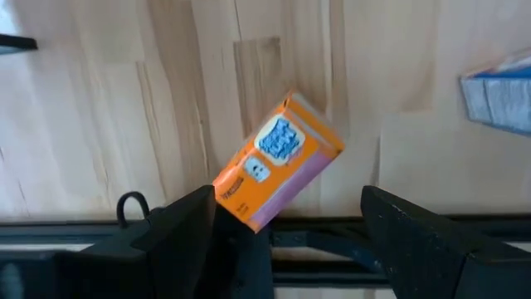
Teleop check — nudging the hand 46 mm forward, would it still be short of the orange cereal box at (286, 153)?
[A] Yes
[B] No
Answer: [B] No
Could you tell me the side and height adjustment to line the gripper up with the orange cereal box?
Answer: Left: 0 mm, then up: 7 mm.
